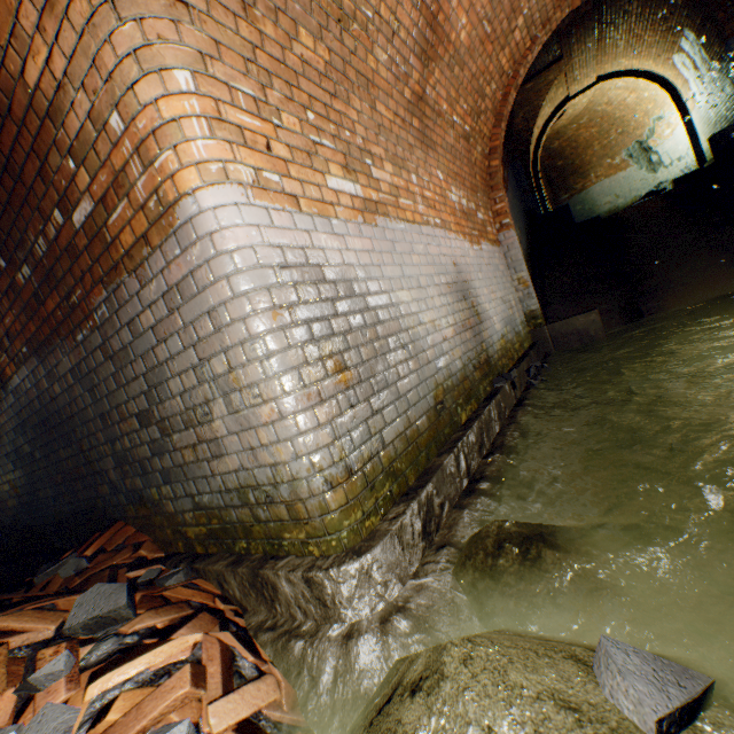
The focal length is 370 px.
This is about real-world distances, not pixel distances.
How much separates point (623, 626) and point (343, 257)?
6.53 ft

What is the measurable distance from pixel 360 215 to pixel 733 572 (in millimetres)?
2439

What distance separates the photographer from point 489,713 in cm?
84

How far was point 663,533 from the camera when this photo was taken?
167 cm

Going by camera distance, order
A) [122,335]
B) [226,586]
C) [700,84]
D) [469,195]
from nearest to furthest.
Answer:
[226,586], [122,335], [469,195], [700,84]

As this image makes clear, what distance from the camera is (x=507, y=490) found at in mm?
2244

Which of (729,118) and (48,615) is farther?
(729,118)

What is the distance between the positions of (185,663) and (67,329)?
7.09 feet

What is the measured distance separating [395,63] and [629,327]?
16.3 ft

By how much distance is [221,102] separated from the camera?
1.59m

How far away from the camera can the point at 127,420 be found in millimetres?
2285

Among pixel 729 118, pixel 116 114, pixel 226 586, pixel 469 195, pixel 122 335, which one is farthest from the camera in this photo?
pixel 729 118

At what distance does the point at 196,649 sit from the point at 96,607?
584mm

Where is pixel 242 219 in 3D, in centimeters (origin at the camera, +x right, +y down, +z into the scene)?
(-53, -63, 156)

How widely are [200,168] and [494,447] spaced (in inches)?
98.9

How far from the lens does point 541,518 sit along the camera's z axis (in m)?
2.02

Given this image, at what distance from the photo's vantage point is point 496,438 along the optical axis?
2938 millimetres

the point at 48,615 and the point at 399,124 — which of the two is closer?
the point at 48,615

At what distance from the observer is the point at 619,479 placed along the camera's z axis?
196cm

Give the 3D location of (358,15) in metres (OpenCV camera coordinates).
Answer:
(-0.06, -2.43, 2.54)

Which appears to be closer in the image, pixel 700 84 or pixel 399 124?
pixel 399 124

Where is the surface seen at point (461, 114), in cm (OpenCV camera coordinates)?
(113, -303, 439)

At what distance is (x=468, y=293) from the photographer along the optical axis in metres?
3.81
